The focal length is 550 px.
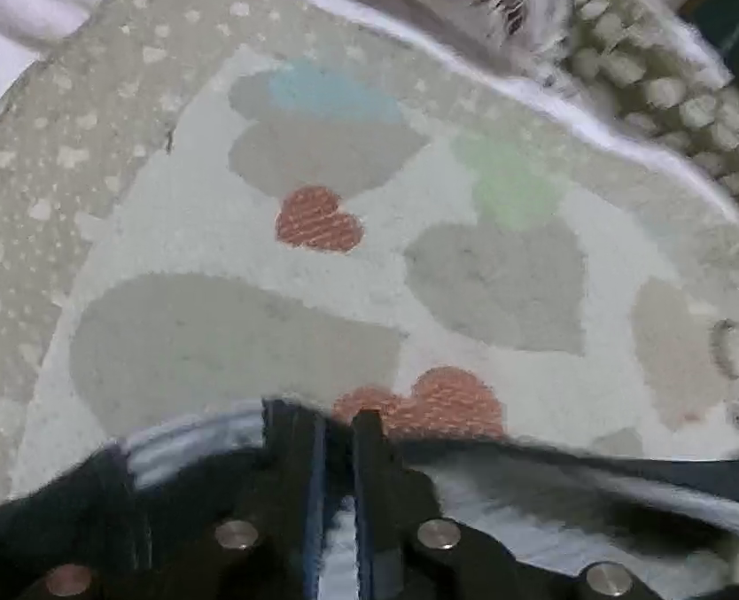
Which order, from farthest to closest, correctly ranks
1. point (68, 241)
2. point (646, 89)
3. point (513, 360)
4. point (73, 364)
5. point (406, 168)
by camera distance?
point (646, 89)
point (406, 168)
point (513, 360)
point (68, 241)
point (73, 364)

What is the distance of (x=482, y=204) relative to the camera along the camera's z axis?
328 millimetres

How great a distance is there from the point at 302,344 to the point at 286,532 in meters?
0.167

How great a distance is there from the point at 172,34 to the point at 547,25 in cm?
37.6

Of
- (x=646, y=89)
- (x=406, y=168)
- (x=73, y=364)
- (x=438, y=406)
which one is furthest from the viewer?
(x=646, y=89)

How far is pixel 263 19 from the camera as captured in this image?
0.345 metres

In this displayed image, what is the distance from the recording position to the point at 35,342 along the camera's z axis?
19.1 centimetres

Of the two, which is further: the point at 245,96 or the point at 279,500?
the point at 245,96

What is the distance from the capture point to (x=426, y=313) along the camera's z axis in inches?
11.08

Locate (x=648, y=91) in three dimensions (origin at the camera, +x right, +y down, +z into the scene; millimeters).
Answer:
(281, -204, 464)

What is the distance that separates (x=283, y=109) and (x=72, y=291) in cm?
16.8

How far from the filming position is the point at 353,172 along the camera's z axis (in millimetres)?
304

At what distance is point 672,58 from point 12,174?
1.856 ft

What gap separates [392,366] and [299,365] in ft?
0.152

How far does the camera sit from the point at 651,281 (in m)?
0.365

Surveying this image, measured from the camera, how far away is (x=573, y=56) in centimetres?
50.1

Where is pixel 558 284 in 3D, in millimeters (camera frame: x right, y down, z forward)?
(118, -9, 325)

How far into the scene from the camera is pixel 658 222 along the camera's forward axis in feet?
1.396

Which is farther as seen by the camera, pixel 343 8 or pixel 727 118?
pixel 727 118

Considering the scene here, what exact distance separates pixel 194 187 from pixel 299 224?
2.23 inches

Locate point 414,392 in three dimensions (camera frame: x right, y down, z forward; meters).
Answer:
(0.021, 0.044, 0.256)

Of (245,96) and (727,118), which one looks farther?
(727,118)

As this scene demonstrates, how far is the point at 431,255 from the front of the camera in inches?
11.75
